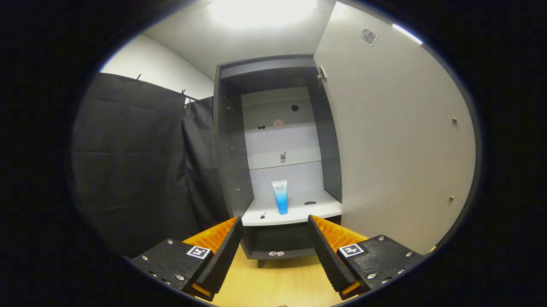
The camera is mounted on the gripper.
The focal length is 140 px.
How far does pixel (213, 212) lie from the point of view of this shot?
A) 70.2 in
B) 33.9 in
B
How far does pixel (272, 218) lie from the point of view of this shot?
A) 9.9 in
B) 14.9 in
B
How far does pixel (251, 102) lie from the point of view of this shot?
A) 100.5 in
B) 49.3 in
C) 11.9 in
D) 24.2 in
D
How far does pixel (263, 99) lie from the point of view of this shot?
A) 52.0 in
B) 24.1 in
B
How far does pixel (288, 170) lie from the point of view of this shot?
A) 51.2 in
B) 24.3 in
B
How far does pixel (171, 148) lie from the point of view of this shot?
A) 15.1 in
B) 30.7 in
B
